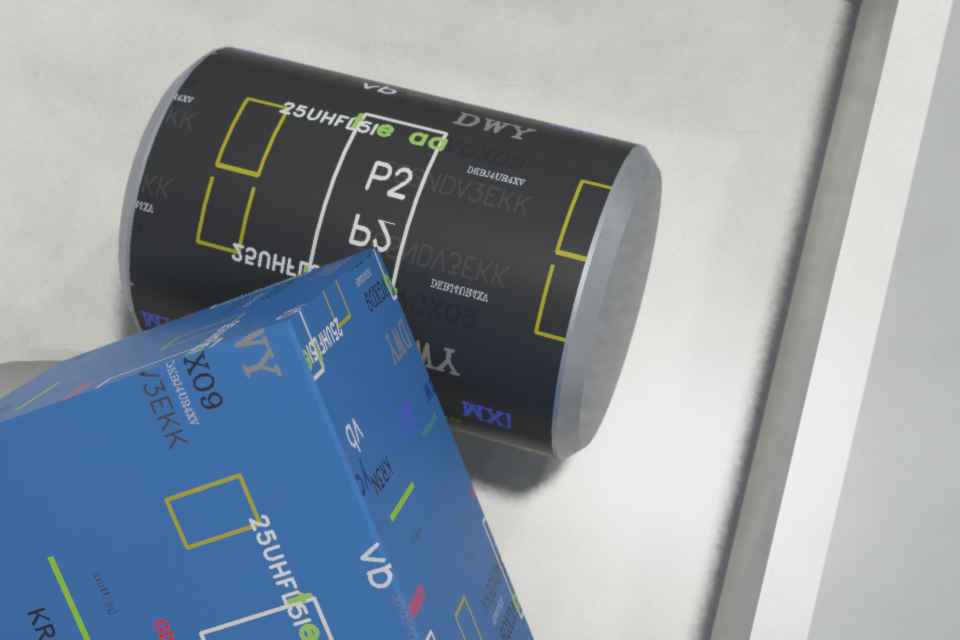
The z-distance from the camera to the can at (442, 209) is 35.1 cm.
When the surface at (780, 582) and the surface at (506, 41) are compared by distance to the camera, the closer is the surface at (780, 582).
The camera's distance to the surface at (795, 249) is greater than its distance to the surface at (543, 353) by 9.9 cm.
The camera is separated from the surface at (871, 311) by 36.9 cm.
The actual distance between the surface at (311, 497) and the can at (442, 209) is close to 8.4 cm.
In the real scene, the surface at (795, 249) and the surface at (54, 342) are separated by 20.1 cm, point to point.
